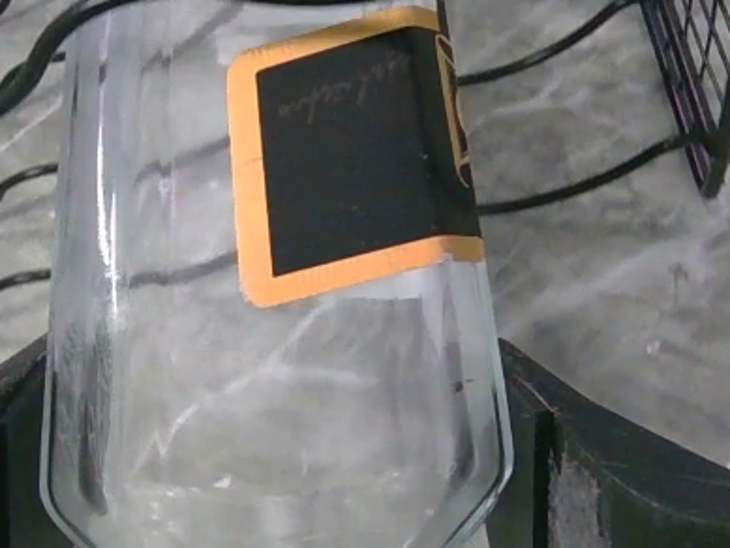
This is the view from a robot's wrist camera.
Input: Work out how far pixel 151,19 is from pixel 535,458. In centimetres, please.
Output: 9 cm
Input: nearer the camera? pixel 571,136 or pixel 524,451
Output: pixel 524,451
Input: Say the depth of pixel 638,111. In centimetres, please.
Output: 22 cm
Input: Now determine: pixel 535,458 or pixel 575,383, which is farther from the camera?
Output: pixel 575,383
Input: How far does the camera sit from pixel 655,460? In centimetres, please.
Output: 9 cm
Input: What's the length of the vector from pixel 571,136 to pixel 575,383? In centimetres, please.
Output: 7 cm
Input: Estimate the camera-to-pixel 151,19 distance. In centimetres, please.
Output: 12 cm
